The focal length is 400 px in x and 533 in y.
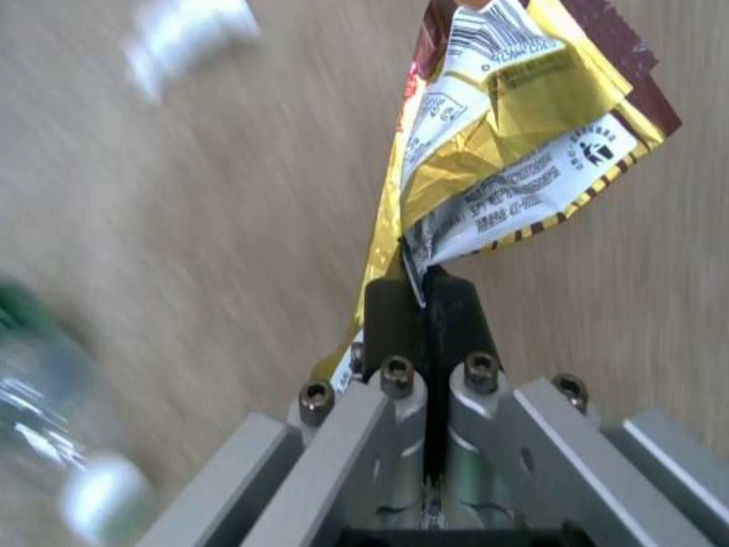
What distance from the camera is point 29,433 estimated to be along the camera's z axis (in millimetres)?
234

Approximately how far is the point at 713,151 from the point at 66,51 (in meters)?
0.406

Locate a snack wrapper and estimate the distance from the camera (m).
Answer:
(508, 139), 0.113 m

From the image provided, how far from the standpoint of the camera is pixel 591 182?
11.4cm

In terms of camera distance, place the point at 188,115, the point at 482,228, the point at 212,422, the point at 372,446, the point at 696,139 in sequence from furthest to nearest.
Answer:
the point at 188,115 → the point at 212,422 → the point at 696,139 → the point at 482,228 → the point at 372,446

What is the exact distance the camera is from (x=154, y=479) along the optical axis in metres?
0.211

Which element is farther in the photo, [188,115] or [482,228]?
[188,115]

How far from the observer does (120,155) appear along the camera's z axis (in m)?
0.267

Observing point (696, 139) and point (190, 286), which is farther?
point (190, 286)

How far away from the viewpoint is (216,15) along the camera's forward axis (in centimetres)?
26.2

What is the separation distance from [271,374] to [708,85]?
221mm

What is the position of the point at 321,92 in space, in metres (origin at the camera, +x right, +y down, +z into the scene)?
(-0.025, -0.078, 0.230)

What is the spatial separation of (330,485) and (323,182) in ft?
0.549

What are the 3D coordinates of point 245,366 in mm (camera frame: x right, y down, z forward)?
(-61, 36, 207)

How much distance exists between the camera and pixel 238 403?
204mm

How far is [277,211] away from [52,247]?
0.161 metres

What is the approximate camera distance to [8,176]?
292 mm

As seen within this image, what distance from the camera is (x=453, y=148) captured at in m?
0.115
